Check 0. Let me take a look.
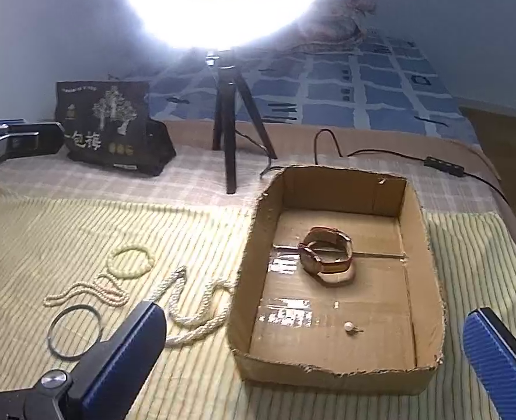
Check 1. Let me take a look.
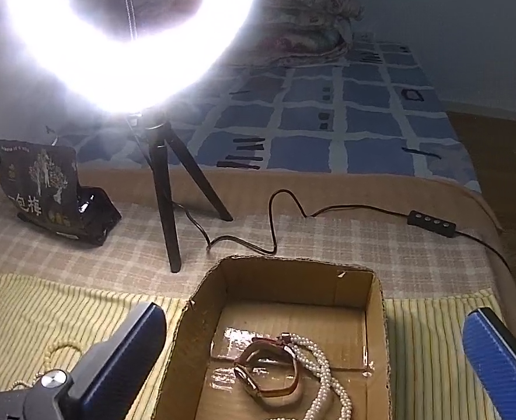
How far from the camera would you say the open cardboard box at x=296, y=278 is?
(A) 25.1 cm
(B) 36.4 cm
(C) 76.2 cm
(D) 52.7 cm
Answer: (B)
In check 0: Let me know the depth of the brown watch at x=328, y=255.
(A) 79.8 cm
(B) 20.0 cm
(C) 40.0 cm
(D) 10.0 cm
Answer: (C)
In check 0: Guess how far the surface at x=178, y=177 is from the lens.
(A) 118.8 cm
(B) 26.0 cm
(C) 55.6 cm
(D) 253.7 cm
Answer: (C)
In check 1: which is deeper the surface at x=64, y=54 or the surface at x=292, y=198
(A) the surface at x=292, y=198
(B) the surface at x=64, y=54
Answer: (A)
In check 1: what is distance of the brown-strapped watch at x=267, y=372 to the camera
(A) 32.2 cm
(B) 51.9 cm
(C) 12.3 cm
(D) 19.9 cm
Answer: (A)
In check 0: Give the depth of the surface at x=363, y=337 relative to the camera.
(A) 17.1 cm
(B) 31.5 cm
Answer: (B)
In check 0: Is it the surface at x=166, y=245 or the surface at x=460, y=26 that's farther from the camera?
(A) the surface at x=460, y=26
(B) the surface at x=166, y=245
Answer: (A)
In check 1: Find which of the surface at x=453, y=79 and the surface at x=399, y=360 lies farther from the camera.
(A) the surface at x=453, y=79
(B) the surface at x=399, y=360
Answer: (A)
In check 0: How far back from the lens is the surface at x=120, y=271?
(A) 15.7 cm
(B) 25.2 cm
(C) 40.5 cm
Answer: (C)
